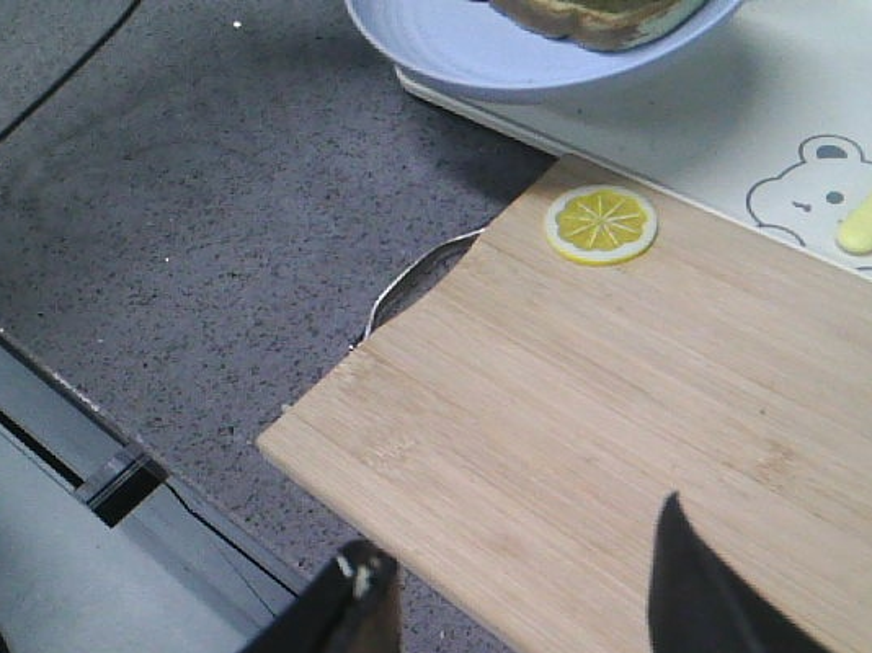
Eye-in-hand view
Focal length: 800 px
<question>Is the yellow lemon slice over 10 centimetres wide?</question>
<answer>no</answer>
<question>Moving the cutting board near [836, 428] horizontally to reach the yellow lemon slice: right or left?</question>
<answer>left</answer>
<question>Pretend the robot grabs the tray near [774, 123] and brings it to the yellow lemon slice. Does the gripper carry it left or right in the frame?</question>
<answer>left</answer>
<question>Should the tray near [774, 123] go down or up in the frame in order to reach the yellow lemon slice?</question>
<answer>down</answer>
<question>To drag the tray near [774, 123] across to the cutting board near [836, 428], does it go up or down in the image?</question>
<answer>down</answer>
